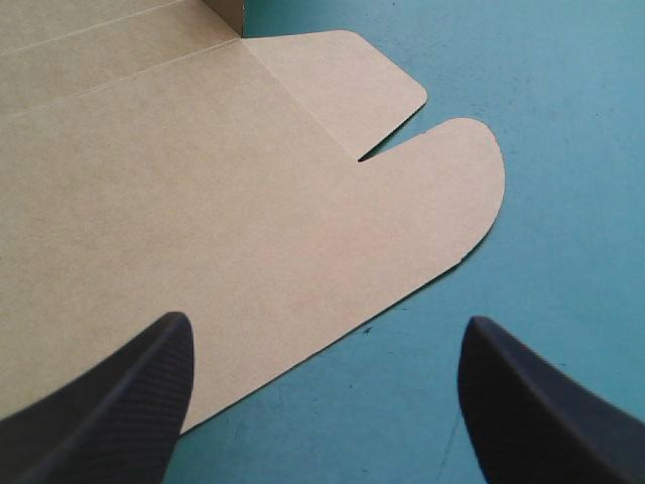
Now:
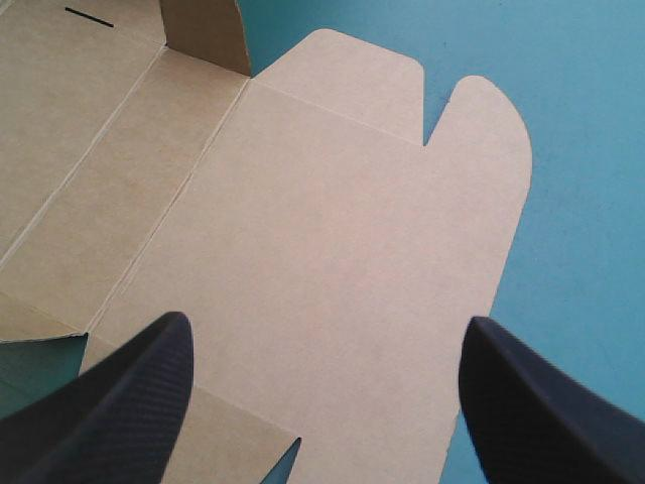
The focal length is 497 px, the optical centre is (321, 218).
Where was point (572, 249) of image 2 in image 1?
[577, 151]
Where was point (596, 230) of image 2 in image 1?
[597, 131]
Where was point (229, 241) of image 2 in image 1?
[156, 182]
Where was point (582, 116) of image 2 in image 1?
[547, 41]
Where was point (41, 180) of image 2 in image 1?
out of view
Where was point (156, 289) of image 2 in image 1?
[56, 241]
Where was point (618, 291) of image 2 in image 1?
[644, 185]
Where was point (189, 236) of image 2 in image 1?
[105, 181]
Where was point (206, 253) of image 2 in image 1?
[126, 196]
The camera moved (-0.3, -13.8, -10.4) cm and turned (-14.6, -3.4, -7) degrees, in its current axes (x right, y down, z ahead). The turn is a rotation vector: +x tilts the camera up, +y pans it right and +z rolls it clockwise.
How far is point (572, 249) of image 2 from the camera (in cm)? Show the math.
In image 1: (577, 151)
Lens distortion: small
Corrected for the turn = (577, 151) rotated by (14.6, 3.4, 7) degrees = (649, 48)
Parallax in y = 48 - 249 = -201 px
Pixels from centre = 48 - 218 = -170 px
Depth = (focal length * move down - pixels from centre * move ahead) / parallax = (497 * (-13.8) - (-170) * (-10.4)) / (-201) = (-6858.6 - 1768) / (-201) = -8626.6 / (-201) = 42.9 cm
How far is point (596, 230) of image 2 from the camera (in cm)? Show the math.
In image 1: (597, 131)
Lens distortion: small
Corrected for the turn = (597, 131) rotated by (14.6, 3.4, 7) degrees = (678, 27)
Parallax in y = 27 - 230 = -203 px
Pixels from centre = 27 - 218 = -191 px
Depth = (focal length * move down - pixels from centre * move ahead) / parallax = (497 * (-13.8) - (-191) * (-10.4)) / (-203) = (-6858.6 - 1986.4) / (-203) = -8845 / (-203) = 43.6 cm
